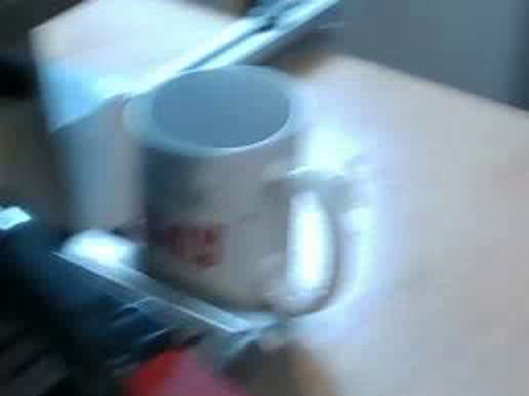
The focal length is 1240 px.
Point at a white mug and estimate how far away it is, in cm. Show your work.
Location: (218, 130)
Edges: (147, 208), (345, 177)
Size in pixels = sqrt((345 - 147)^2 + (208 - 177)^2) = 200 px
Physical size: about 9.3 cm
Distance from the camera = focal length * physical size / size in pixels = 1240 * 9.3 / 200 = 57.7 cm
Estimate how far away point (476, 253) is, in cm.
63.3
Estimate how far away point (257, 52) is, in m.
0.762
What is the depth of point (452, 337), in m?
0.582
